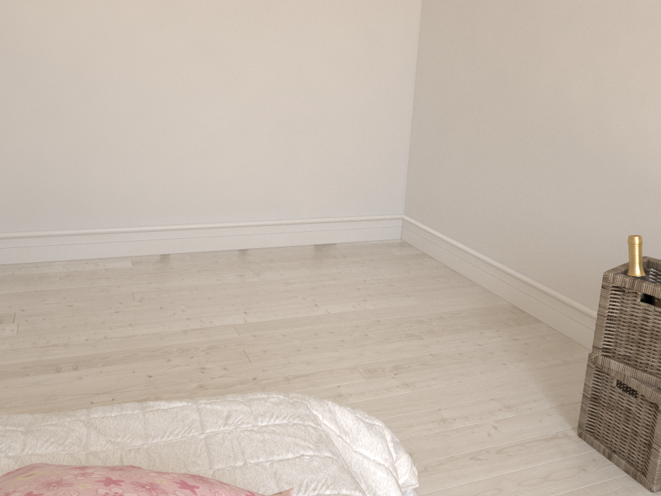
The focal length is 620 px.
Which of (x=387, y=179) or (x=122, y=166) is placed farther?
(x=387, y=179)

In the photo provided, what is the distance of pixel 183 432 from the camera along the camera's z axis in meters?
0.97

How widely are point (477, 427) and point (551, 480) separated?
27 centimetres

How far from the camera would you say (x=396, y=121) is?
11.9 feet

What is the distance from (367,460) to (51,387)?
4.23 ft

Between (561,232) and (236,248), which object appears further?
(236,248)

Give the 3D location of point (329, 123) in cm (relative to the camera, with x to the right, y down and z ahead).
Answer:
(-1, -70, 348)

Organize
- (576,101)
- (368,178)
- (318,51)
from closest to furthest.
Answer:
(576,101) < (318,51) < (368,178)

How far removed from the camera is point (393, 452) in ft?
4.11

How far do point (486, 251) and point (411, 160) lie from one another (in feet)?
2.82

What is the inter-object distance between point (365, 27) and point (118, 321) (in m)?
2.03

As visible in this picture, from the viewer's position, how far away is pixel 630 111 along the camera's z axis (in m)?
2.24

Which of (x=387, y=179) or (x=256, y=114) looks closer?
(x=256, y=114)

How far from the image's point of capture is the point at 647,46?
7.05ft

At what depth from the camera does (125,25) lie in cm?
292

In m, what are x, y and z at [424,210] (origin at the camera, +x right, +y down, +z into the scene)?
(0.55, -0.22, 3.62)

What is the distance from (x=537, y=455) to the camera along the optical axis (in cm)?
184

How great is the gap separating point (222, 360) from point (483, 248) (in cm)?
149

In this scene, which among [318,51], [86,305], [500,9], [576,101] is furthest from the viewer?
[318,51]

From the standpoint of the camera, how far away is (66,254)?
123 inches

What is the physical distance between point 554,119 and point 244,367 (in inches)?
63.6

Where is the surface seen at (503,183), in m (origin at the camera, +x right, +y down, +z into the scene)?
(0.82, -0.31, 2.94)

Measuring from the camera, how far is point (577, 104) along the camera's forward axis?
97.3 inches
